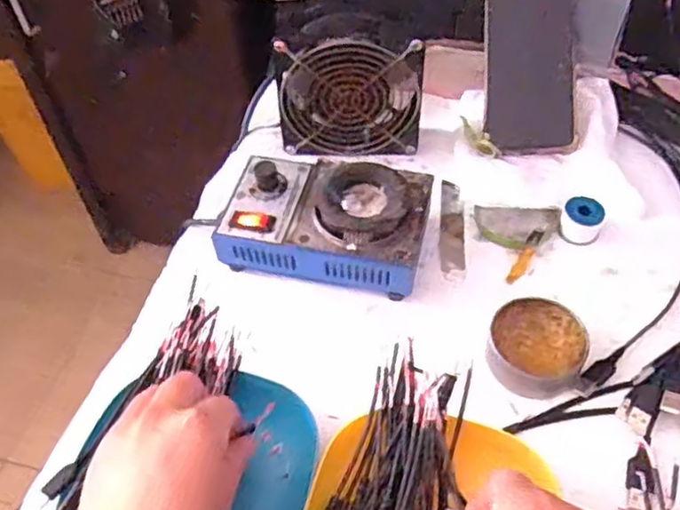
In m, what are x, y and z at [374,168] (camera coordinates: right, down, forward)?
(0.025, -0.064, 0.511)

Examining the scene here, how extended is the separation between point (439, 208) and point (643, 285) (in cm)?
16.4

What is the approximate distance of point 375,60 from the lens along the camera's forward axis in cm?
54.9

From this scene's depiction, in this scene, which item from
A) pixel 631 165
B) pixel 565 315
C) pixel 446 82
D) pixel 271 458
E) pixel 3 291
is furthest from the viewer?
pixel 3 291

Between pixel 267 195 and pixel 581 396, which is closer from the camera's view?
pixel 581 396

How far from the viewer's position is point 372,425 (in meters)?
0.411

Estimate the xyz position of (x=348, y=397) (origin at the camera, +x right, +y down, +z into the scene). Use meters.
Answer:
(0.006, 0.096, 0.463)

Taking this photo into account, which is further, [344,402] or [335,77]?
[335,77]

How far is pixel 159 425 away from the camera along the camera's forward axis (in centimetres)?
34.1

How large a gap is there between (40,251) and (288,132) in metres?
0.742

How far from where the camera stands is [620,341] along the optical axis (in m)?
0.472

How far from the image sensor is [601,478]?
41.5cm

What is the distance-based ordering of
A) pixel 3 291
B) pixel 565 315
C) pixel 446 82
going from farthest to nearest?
pixel 3 291 > pixel 446 82 > pixel 565 315

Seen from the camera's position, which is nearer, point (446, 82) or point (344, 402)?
point (344, 402)

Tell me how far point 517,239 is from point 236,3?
45.3 cm

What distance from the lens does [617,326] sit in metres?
0.483

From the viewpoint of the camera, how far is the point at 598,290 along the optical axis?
0.507 m

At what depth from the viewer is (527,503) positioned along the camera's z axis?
1.004 feet

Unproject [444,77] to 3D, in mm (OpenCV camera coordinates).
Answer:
(100, -169, 656)

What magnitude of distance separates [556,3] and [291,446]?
0.450 m

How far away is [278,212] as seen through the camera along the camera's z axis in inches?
20.30

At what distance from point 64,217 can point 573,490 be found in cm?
99.8

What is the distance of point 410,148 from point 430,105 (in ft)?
0.189
